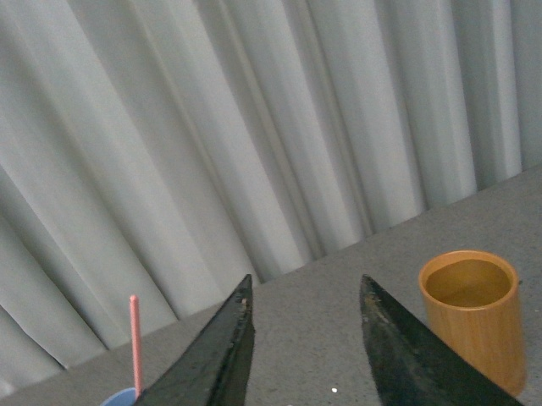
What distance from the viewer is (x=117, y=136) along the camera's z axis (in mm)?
512

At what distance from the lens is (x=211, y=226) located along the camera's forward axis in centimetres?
59.0

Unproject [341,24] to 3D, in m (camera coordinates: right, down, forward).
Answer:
(0.113, -0.295, 0.539)

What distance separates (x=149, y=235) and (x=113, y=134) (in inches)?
7.20

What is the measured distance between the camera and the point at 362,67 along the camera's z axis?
55.6cm

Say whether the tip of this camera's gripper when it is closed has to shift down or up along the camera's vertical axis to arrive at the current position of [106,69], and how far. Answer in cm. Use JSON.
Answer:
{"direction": "up", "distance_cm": 21.5}

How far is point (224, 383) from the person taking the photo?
6.4 centimetres

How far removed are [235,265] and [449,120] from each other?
472 millimetres

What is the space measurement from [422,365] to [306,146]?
55.5 centimetres

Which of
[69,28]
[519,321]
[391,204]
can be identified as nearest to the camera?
[519,321]

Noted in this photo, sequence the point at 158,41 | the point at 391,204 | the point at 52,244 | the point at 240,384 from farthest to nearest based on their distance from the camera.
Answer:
the point at 391,204
the point at 52,244
the point at 158,41
the point at 240,384

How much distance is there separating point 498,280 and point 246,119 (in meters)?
0.397

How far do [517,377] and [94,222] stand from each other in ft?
1.903

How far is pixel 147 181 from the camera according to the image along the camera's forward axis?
1.766 feet

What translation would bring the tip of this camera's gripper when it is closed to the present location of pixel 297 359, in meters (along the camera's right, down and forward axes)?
(0.028, 0.186, 0.360)

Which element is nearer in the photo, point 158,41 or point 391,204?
point 158,41

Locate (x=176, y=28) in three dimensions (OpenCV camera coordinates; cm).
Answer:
(-14.0, -26.4, 49.4)

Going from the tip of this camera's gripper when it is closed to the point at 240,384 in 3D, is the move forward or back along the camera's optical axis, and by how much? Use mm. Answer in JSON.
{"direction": "back", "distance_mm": 19}

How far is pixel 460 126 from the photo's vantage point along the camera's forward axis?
60.7cm

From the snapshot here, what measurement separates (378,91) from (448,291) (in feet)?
1.177

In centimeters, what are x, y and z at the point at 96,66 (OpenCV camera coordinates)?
(-24.4, -19.6, 46.5)

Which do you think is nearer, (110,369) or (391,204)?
(110,369)

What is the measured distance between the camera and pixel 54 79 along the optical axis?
19.23 inches

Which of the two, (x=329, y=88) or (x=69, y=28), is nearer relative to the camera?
(x=69, y=28)

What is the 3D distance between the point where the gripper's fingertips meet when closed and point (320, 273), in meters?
0.525

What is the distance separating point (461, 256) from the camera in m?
0.341

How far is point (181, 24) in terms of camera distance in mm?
488
